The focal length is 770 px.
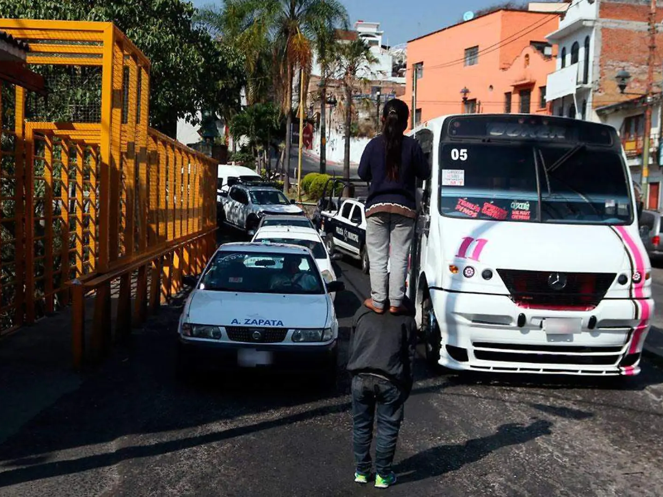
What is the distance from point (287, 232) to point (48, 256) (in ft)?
17.6

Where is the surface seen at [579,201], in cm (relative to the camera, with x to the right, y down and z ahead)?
(276, -53, 850)

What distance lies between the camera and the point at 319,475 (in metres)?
5.41

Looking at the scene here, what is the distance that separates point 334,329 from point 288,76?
27.6 meters

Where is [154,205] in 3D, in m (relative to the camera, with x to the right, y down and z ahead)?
(-2.78, -0.67, 12.16)

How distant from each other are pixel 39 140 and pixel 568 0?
156ft

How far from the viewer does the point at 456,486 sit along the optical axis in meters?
5.26

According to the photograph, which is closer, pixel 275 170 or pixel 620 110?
pixel 620 110

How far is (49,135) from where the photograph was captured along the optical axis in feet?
35.5

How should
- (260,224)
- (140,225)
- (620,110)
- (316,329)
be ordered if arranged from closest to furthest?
(316,329) → (140,225) → (260,224) → (620,110)

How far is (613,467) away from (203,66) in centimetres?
1669

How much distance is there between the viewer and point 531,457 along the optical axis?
19.4 ft

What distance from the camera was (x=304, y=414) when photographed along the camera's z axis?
6.96 metres

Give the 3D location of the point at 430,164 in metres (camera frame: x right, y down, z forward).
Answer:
(1.15, -0.97, 8.88)

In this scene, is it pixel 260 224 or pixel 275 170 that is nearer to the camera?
pixel 260 224

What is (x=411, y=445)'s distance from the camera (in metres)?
6.16

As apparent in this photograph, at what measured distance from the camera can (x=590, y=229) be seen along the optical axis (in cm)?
821

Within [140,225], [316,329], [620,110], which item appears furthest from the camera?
[620,110]

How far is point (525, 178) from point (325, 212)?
46.3 ft

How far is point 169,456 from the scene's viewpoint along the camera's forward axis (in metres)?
5.80

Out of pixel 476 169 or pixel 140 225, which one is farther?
pixel 140 225

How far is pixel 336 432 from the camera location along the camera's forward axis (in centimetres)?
646

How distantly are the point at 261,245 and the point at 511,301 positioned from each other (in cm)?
364
